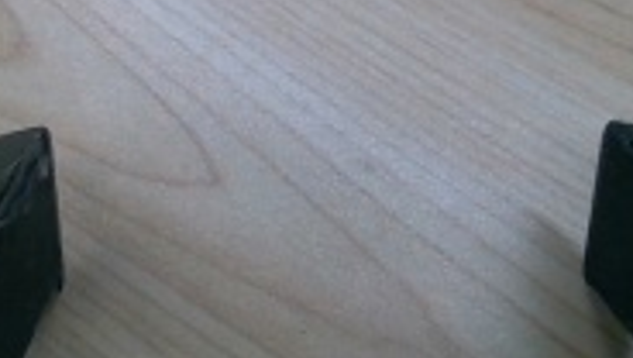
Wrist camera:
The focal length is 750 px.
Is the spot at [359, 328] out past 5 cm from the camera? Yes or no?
Yes
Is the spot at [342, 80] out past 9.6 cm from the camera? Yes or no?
Yes
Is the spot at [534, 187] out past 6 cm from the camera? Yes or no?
Yes
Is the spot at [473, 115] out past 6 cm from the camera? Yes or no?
Yes
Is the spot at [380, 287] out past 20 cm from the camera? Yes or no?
No
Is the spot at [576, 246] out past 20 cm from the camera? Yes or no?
No
